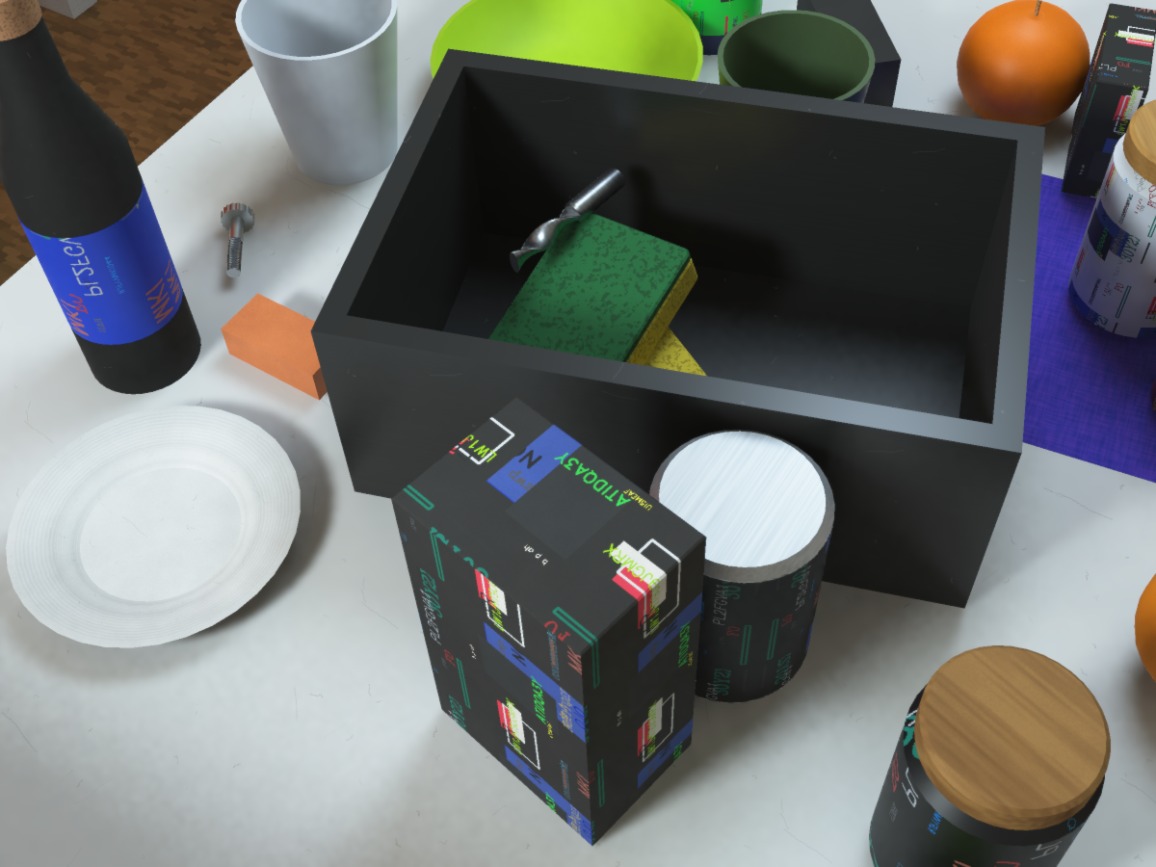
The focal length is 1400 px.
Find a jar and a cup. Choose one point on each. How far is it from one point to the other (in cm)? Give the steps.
Jar: pixel (992, 765), depth ≈ 47.3 cm
Cup: pixel (330, 91), depth ≈ 76.9 cm
Difference in the image plane ≈ 40.9 cm
Depth difference = 76.9 - 47.3 = 29.6 cm
Total distance = sqrt(difference in the image plane^2 + depth difference^2) = sqrt(40.9^2 + 29.6^2) = 50.5 cm
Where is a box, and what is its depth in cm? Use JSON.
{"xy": [1110, 95], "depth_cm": 75.4}
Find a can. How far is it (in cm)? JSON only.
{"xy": [751, 555], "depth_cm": 53.8}
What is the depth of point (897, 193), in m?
0.706
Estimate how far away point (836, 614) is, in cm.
64.7
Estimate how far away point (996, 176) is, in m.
0.683
